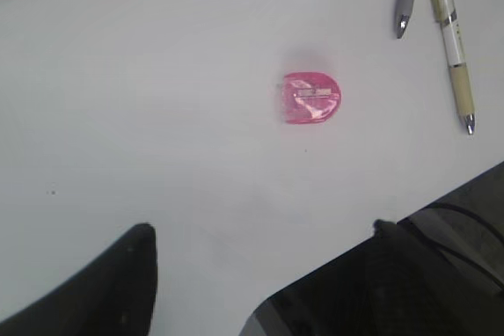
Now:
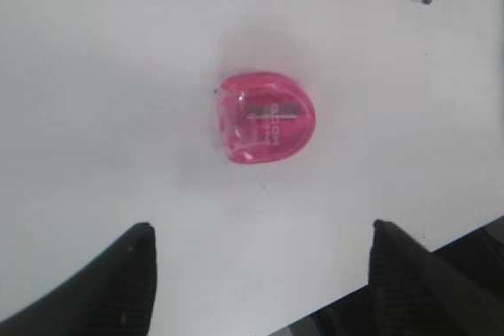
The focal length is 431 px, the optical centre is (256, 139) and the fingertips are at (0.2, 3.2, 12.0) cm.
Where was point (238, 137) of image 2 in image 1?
[293, 108]
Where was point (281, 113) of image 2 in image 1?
[319, 93]
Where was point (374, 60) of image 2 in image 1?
[371, 70]
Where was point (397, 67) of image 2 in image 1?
[385, 75]
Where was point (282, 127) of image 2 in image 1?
[321, 102]
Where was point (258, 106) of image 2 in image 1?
[305, 89]
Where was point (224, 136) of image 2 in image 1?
[284, 110]
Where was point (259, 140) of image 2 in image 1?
[307, 109]
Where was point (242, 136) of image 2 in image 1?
[296, 107]
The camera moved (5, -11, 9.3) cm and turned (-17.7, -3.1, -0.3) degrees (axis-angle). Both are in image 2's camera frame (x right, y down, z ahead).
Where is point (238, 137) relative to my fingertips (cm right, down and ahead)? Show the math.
Same point in image 1: (293, 108)
Lens distortion: small
Corrected for the turn = (293, 108) rotated by (17.7, 3.1, 0.3) degrees = (321, -34)
Disparity in y = -34 − 137 = -171 px
Pixels from centre = -34 − 139 = -173 px
Depth = (focal length × move down − pixels from centre × move ahead) / disparity = (431 × (-11) − (-173) × 9.3) / (-171) = (-4741 − (-1608.9)) / (-171) = -3132.1 / (-171) = 18.3 cm
Right of the camera = (x − centre x) × depth / focal length = (238 − 256) × 18.3 / 431 = -0.8 cm
Down from the camera = (y − centre y) × depth / focal length = (137 − 139) × 18.3 / 431 = -0.1 cm
Offset = (right, down, depth) − fingertips = (-0.8, -0.1, 18.3) − (0.2, 3.2, 12.0) = (-1.0, -3.3, 6.3) cm
Between the fingers? no
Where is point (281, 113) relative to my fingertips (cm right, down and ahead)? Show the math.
Same point in image 1: (319, 93)
Lens distortion: small
Corrected for the turn = (319, 93) rotated by (17.7, 3.1, 0.3) degrees = (350, -52)
Disparity in y = -52 − 113 = -165 px
Pixels from centre = -52 − 139 = -191 px
Depth = (focal length × move down − pixels from centre × move ahead) / disparity = (431 × (-11) − (-191) × 9.3) / (-165) = (-4741 − (-1776.3)) / (-165) = -2964.7 / (-165) = 18.0 cm
Right of the camera = (x − centre x) × depth / focal length = (281 − 256) × 18.0 / 431 = 1.0 cm
Down from the camera = (y − centre y) × depth / focal length = (113 − 139) × 18.0 / 431 = -1.1 cm
Offset = (right, down, depth) − fingertips = (1.0, -1.1, 18.0) − (0.2, 3.2, 12.0) = (0.8, -4.3, 6.0) cm
Between the fingers? no
